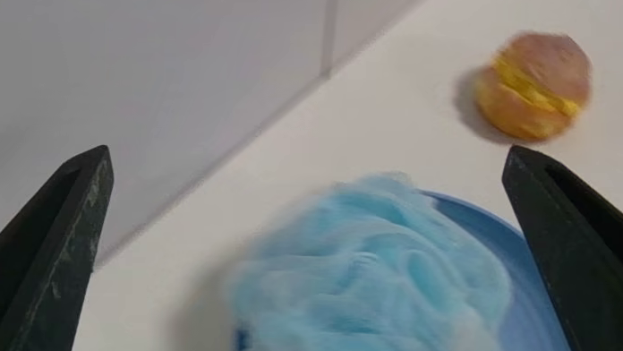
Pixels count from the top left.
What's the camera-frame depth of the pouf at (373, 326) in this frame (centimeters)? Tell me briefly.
The pouf at (373, 326) sits 35.0 cm from the camera.
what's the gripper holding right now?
nothing, its jaws are open
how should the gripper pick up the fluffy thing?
pinch a good bunch of the mesh and lift gently
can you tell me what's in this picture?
a gripper's open dark jaws are over a white surface with a fluffy light-blue mesh pouf on a blue plate or dish, and a small round bun-like thing with a yellow filling off to the side.
